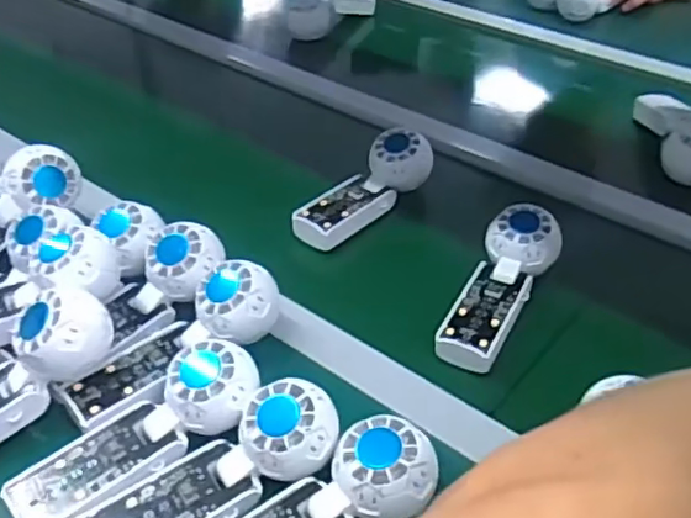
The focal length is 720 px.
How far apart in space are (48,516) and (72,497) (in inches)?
0.64

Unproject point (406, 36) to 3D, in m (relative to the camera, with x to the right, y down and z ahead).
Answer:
(0.100, -0.365, 1.182)

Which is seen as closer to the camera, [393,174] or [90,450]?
[90,450]

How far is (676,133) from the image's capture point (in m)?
0.753

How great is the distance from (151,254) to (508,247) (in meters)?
0.298

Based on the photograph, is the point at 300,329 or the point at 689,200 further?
the point at 689,200

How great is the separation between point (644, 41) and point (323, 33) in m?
0.483

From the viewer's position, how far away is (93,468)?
45.8 cm

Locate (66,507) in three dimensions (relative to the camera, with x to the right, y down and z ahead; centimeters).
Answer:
(-17.0, 15.1, 43.8)

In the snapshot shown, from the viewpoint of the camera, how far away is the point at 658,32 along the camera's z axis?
109.3 cm

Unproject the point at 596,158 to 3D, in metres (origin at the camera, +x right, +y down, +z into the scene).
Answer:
(0.438, -0.175, 1.257)

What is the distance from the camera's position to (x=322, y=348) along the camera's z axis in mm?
567

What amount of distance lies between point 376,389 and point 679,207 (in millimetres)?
443

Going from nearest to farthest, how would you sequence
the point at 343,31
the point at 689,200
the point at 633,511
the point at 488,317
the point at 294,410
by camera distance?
the point at 633,511 → the point at 294,410 → the point at 488,317 → the point at 689,200 → the point at 343,31

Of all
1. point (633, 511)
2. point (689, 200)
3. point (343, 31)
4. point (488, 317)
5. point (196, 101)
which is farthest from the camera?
point (196, 101)

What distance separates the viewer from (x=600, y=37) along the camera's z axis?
1.112 metres

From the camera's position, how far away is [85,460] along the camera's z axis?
0.463m

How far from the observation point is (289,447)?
445mm

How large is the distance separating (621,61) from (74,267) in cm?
85.9

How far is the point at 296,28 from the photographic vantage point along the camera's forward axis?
1.052m

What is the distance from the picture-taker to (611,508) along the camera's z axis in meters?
0.265

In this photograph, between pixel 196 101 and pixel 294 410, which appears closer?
pixel 294 410

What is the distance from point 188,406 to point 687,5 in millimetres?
1044
